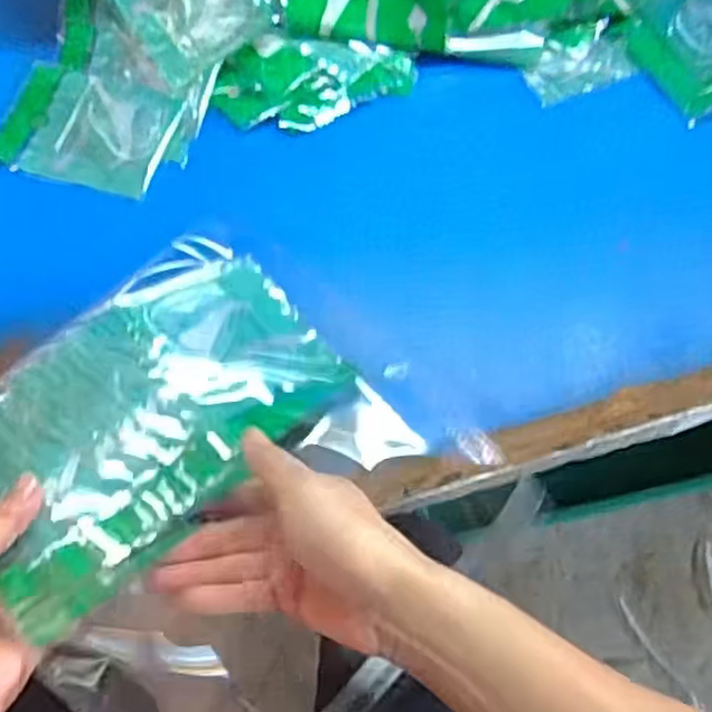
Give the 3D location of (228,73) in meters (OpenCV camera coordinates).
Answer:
(-0.104, -0.229, 0.626)

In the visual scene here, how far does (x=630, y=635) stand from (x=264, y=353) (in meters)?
0.92

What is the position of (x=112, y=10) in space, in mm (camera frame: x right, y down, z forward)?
(-199, -280, 626)

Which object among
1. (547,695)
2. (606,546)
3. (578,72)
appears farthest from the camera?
(606,546)

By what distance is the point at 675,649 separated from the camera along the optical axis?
112.9cm

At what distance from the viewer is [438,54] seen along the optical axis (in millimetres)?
652

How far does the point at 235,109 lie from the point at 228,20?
72mm

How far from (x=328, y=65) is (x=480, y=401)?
311 millimetres

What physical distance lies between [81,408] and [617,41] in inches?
21.83

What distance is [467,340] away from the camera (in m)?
0.53

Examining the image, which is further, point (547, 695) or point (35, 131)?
point (35, 131)

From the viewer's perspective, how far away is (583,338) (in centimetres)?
53.6

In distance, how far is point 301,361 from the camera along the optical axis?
19.80 inches

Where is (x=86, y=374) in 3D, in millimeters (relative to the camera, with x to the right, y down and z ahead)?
(-166, 12, 457)

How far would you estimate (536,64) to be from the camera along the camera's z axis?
2.163 ft

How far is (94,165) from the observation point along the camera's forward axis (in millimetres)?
588

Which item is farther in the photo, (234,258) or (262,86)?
(262,86)

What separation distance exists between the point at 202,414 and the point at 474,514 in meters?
0.85

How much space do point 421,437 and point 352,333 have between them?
9.2 centimetres

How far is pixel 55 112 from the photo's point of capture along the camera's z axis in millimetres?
608

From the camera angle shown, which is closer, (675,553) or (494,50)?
(494,50)

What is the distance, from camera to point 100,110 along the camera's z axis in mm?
612

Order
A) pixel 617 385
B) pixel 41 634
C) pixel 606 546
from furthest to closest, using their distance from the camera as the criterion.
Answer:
1. pixel 606 546
2. pixel 617 385
3. pixel 41 634
